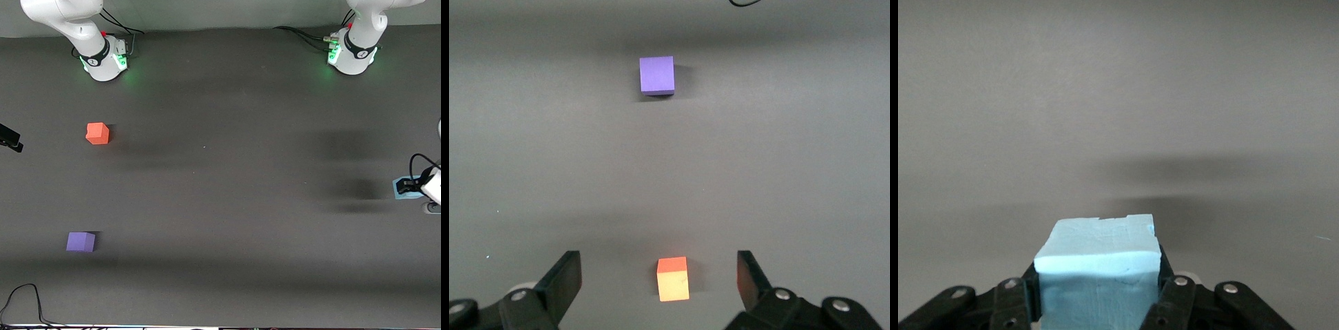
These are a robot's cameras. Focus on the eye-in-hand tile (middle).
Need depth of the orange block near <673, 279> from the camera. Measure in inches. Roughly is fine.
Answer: Approximately 21 inches.
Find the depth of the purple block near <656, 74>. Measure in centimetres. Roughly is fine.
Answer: Maybe 49 centimetres.
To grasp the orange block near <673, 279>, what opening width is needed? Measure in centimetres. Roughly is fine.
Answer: Close to 6 centimetres.
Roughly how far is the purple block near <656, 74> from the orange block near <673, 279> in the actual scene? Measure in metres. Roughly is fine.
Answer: Straight line: 0.40 metres.
